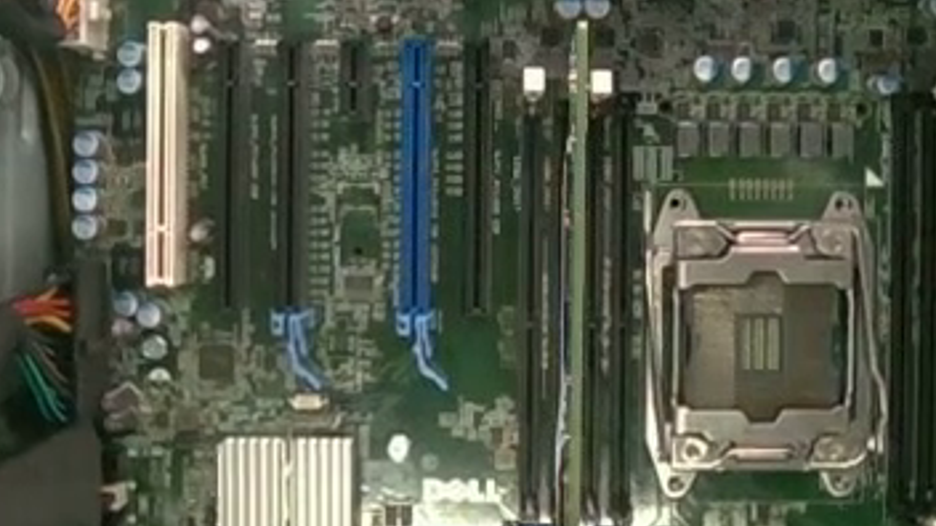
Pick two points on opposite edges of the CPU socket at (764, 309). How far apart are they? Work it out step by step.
Physical size ≈ 8.4 cm
Edge pixels: (764, 221), (764, 471)
Size in pixels = 471 - 221 = 250 px
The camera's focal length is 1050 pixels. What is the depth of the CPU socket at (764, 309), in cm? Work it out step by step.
Depth = focal length × physical size / size in pixels = 1050 × 8.4 / 250 = 35.3 cm
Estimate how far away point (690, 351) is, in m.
0.35
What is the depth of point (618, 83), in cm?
33.9
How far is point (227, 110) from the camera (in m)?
0.34
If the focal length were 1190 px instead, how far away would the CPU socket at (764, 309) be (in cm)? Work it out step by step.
Depth = focal length × physical size / size in pixels = 1190 × 8.4 / 250 = 40.0 cm
